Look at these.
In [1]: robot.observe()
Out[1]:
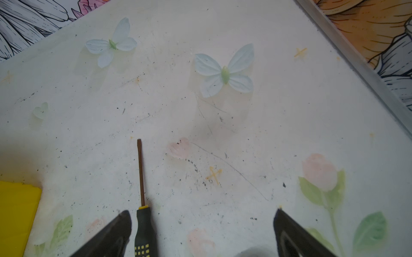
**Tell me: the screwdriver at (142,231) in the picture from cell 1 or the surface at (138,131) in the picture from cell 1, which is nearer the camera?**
screwdriver at (142,231) in the picture from cell 1

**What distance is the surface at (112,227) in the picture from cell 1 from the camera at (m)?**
0.077

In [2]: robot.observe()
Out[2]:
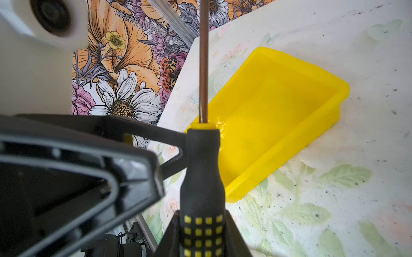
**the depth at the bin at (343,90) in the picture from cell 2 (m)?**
0.166

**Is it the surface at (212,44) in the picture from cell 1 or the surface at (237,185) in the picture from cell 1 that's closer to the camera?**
surface at (237,185) in the picture from cell 1

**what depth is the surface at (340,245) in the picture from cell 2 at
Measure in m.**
0.177

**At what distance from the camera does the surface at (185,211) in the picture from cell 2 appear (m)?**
0.074

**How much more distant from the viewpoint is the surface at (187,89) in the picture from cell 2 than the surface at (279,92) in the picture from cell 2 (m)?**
0.273

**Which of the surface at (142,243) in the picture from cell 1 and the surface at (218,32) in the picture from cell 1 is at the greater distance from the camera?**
surface at (218,32) in the picture from cell 1

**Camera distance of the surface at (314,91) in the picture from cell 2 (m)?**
0.210

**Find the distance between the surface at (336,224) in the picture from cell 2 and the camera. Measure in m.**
0.185

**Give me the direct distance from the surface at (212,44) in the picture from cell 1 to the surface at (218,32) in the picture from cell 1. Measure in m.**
0.025

